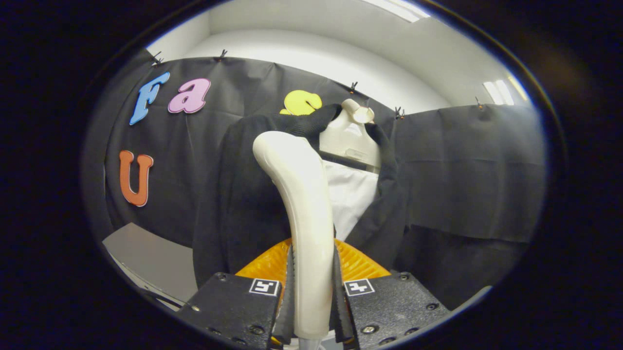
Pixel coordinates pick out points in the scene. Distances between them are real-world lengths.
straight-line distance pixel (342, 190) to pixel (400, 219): 141 mm
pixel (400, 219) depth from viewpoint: 256 mm
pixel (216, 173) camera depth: 176 mm
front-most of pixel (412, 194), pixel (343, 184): pixel (343, 184)
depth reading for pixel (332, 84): 745 mm
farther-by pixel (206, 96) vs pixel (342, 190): 231 mm
